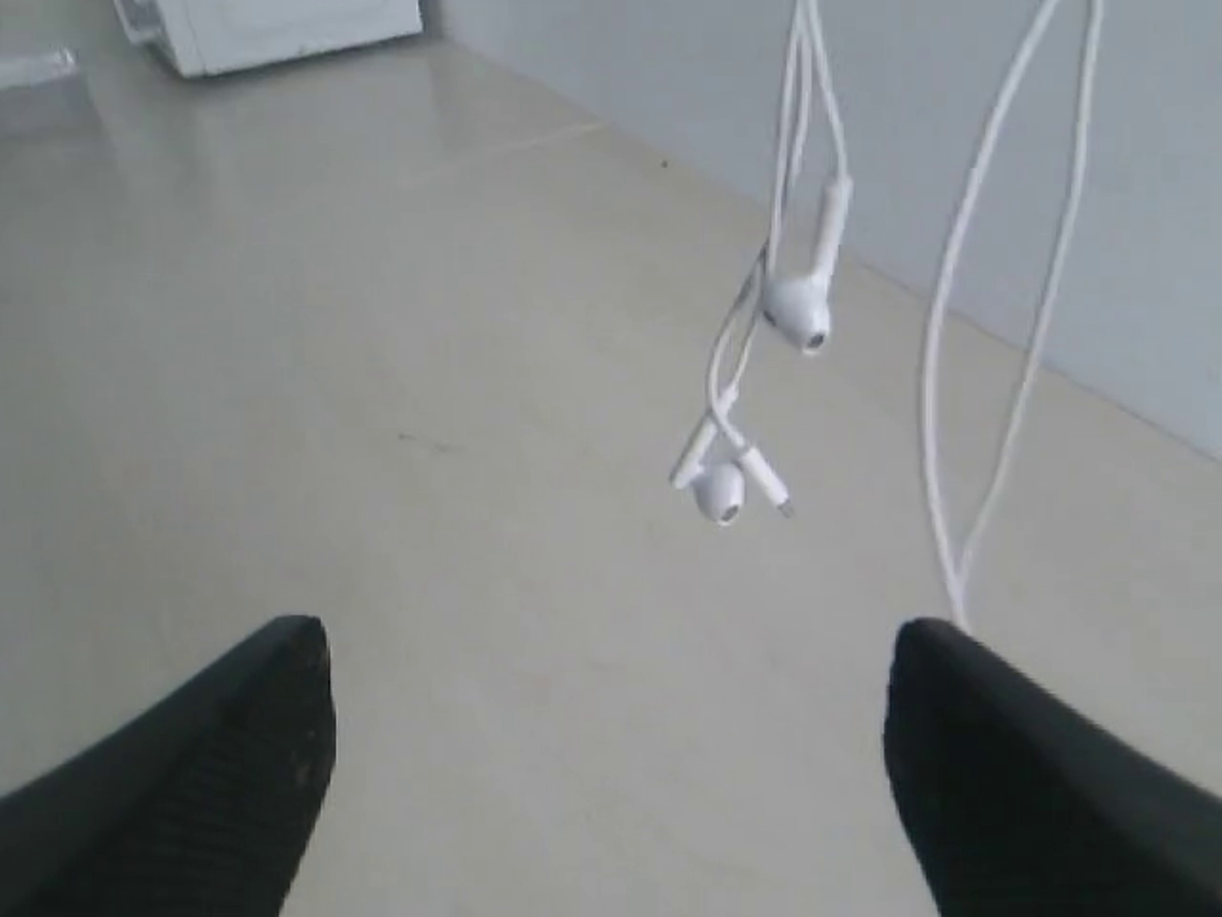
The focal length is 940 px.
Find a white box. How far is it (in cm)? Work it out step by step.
Location: (289, 29)
Edge pixels: (128, 39), (396, 39)
Size in the image = 396 - 128 = 268 px
Physical size ≈ 31.7 cm
Depth = focal length × physical size / size in the image = 940 × 31.7 / 268 = 111.2 cm
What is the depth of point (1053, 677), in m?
0.412
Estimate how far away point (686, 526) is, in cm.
49.2
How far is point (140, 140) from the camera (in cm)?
96.9
